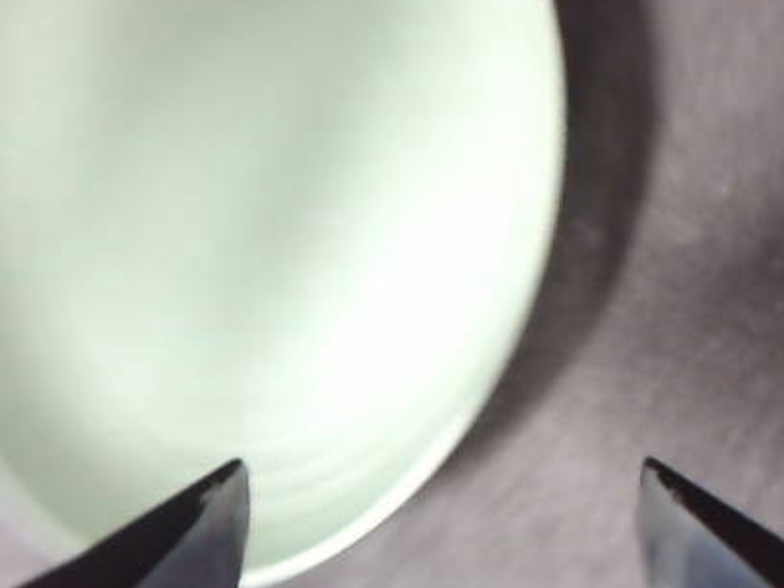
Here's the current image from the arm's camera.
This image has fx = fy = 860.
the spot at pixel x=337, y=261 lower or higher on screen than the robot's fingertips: Higher.
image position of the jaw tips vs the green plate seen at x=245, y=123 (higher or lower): Lower.
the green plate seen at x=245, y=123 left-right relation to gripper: Left.
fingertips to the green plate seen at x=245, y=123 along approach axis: 13.1cm.
